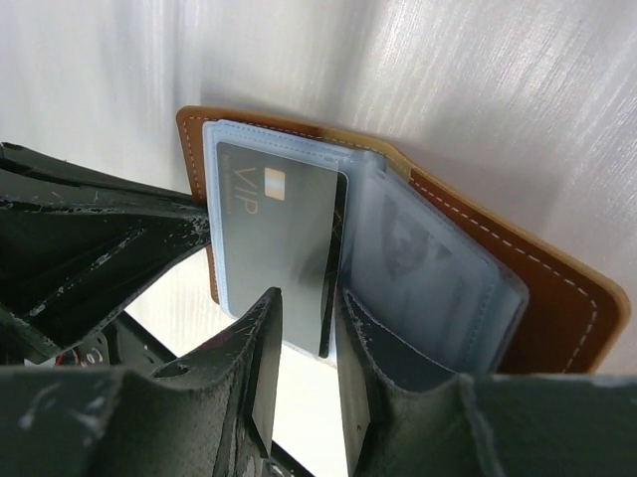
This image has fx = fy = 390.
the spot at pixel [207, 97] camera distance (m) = 0.159
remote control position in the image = No remote control visible.
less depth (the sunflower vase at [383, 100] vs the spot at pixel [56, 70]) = Not in this picture.
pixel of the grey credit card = [278, 238]
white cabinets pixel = Not found.
